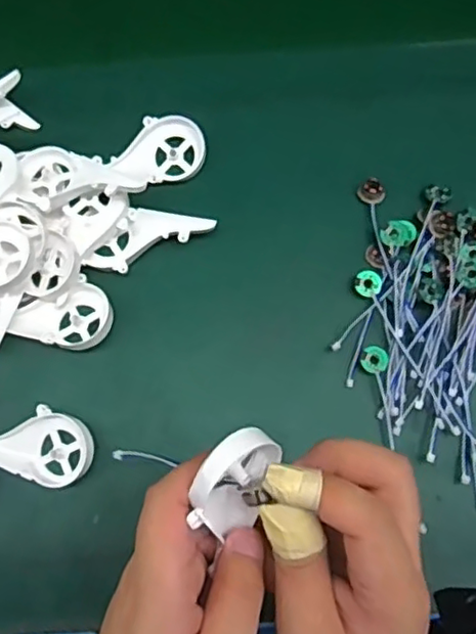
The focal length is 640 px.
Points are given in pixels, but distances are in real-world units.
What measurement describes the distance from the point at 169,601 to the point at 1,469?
7.21 inches

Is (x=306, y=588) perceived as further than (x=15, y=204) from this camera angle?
No

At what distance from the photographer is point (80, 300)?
42.1cm

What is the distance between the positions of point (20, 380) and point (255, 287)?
0.17 meters

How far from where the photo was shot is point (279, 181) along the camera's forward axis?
450mm

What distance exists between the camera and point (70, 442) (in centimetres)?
39.6

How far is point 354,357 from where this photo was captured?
1.393 feet

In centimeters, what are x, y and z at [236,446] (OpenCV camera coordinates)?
(-0.1, 5.5, 27.0)

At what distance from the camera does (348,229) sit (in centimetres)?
44.8

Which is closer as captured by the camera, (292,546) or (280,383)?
(292,546)

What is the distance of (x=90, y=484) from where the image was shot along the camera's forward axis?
0.39m

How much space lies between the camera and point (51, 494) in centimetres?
38.8

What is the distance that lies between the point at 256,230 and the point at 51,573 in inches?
10.04

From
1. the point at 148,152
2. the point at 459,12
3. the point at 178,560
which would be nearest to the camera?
the point at 178,560

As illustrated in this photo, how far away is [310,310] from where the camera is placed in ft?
1.41

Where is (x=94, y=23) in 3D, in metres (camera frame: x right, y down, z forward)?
(-0.117, -0.240, 0.509)

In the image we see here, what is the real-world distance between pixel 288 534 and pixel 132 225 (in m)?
0.24

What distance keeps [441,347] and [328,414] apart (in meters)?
0.08

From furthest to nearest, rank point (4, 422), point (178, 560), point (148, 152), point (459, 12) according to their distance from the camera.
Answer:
point (459, 12) → point (148, 152) → point (4, 422) → point (178, 560)

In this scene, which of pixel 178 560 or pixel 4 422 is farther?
pixel 4 422

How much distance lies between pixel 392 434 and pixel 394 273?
10.4 cm

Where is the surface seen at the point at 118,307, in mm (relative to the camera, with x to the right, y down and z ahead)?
(-80, -7, 417)

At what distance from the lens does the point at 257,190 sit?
44.4 cm
